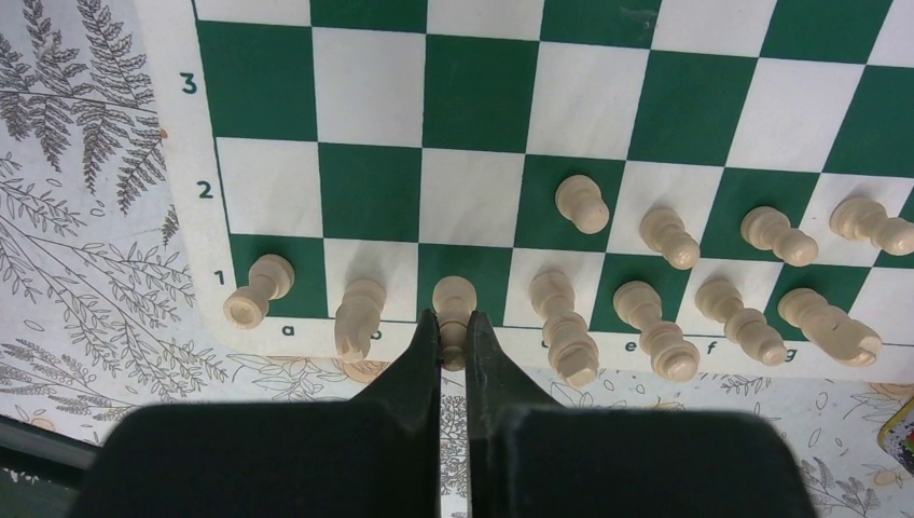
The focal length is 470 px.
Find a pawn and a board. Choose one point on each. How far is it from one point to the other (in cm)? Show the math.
Pawn: pixel (271, 274), depth ≈ 18.0 cm
Board: pixel (382, 126), depth ≈ 16.3 cm
Gap across the image ≈ 6.9 cm
Depth gap = 18.0 - 16.3 = 1.7 cm
Distance = √(gap across the image² + depth gap²) = √(6.9² + 1.7²) = 7.1 cm
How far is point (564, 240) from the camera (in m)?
0.182
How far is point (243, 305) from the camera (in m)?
0.162
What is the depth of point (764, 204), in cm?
17.6
